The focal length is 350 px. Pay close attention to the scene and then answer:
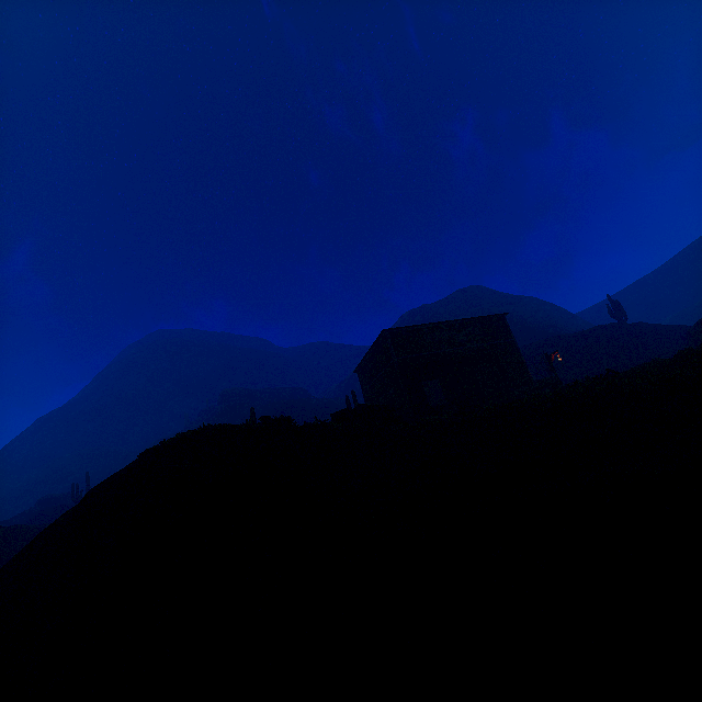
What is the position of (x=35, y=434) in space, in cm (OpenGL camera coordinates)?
(-7182, -1911, -7994)

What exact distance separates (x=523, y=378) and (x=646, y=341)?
22001mm

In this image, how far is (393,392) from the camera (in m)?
24.2

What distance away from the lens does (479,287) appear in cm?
7681

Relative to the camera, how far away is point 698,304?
203ft

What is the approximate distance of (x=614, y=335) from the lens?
3772 cm

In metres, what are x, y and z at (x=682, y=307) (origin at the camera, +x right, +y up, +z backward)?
(72.26, 9.44, -76.44)

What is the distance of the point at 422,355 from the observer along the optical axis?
24.0 m

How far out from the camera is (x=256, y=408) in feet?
184

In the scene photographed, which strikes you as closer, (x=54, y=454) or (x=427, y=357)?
(x=427, y=357)

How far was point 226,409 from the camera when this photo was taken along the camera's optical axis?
191 ft

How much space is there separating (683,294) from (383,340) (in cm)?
9095

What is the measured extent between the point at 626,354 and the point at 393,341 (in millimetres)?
27713

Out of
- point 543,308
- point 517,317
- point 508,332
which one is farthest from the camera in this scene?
point 543,308

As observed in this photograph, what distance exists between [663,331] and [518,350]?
24.7 m

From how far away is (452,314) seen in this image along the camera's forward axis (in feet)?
215

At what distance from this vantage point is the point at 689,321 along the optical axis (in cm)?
6034

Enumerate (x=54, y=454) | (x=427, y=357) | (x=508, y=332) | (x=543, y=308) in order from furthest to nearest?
(x=54, y=454) → (x=543, y=308) → (x=508, y=332) → (x=427, y=357)

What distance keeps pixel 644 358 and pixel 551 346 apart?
8.37 m

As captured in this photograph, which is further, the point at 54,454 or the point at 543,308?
the point at 54,454

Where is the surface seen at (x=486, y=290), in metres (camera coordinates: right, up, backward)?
(29.23, 13.14, -75.75)

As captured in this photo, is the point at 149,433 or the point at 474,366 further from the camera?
the point at 149,433

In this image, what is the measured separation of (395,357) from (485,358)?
574cm
